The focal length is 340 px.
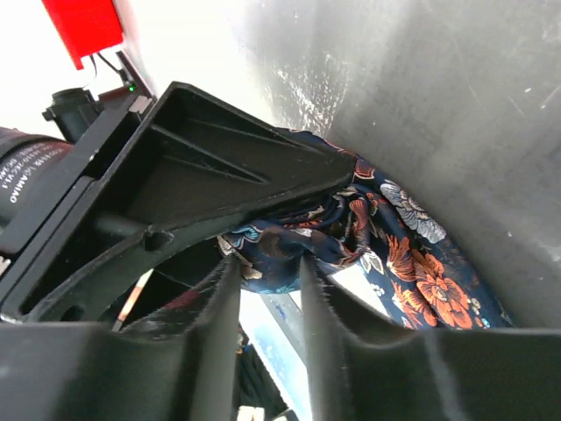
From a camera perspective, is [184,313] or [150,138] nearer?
[184,313]

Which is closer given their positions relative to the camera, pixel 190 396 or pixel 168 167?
pixel 190 396

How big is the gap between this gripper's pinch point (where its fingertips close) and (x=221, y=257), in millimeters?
26

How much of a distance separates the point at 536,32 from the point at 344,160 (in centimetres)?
7.1

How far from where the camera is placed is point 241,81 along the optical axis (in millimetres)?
211

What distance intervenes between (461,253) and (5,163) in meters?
0.172

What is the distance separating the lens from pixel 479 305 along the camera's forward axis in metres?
0.111

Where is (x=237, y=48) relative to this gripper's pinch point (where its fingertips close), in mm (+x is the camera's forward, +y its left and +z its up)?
(46, 21, 114)

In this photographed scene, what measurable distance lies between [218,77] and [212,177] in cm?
13.9

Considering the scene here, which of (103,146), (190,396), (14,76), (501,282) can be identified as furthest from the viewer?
(14,76)

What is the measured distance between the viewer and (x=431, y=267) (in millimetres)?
122

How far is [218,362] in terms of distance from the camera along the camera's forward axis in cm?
7.3

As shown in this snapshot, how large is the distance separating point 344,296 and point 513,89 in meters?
0.066

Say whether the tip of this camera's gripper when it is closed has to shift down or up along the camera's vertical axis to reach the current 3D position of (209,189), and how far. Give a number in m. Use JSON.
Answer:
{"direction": "up", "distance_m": 0.029}

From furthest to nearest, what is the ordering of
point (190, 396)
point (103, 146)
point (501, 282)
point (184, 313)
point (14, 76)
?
point (14, 76) → point (103, 146) → point (501, 282) → point (184, 313) → point (190, 396)

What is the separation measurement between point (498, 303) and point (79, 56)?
20.98 inches

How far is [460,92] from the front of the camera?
92 millimetres

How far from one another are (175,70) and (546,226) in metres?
0.328

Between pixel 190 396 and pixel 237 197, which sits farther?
pixel 237 197

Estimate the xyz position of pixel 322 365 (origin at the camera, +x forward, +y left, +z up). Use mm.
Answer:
(72, -9, -32)

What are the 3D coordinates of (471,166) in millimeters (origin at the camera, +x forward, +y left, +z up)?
(100, -56, 14)

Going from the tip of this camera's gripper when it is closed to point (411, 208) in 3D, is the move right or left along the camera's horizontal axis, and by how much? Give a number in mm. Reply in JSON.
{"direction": "right", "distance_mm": 51}

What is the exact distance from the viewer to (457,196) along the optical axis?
109 millimetres

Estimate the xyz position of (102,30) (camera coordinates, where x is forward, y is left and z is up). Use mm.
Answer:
(448, 234, 242)

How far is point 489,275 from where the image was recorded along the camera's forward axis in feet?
0.369

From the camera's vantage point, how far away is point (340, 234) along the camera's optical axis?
0.136m

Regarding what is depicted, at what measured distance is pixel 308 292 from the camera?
0.104 m
